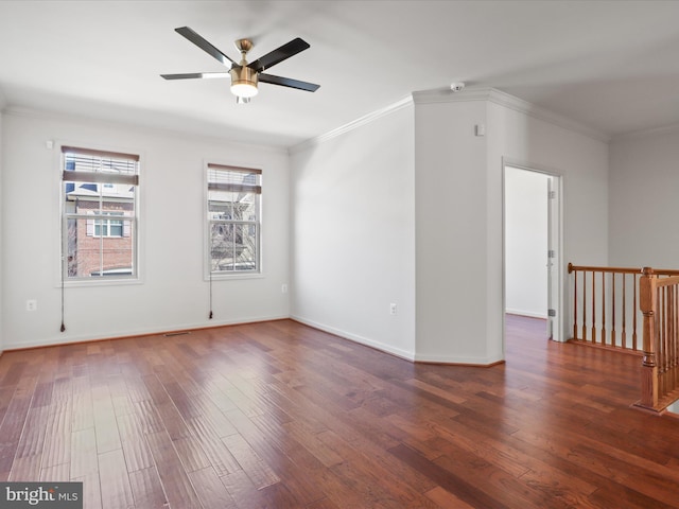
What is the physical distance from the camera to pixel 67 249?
15.1 ft

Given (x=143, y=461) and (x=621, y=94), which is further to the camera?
(x=621, y=94)

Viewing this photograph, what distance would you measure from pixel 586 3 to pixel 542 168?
7.01 ft

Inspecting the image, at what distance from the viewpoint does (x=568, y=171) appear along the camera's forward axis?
4680 millimetres

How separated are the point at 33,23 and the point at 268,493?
3.31m

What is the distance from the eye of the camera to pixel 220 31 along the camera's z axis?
8.97ft

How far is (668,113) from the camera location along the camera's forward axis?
4344 millimetres

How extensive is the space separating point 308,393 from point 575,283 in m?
3.60

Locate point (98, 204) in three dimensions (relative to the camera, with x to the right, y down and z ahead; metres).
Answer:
(-2.99, -0.62, 4.77)

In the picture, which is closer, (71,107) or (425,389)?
(425,389)

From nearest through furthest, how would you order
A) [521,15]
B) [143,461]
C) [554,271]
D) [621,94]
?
1. [143,461]
2. [521,15]
3. [621,94]
4. [554,271]

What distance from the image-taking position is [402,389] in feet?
10.3

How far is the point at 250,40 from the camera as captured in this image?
9.34 ft

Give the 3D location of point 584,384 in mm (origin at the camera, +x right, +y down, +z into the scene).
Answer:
(2044, 1086, 3225)

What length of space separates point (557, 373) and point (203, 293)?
4.39 m

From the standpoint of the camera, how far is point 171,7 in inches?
96.4

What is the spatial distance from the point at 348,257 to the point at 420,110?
1.94 meters

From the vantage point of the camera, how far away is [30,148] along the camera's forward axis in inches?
171

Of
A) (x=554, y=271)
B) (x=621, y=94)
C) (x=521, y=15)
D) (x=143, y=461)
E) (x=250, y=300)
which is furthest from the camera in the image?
(x=250, y=300)

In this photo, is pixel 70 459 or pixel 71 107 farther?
pixel 71 107

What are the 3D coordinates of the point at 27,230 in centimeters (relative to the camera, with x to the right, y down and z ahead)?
(-352, -27, 434)

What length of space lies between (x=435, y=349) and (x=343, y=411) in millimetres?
1463

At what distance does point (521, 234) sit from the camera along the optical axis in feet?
21.0
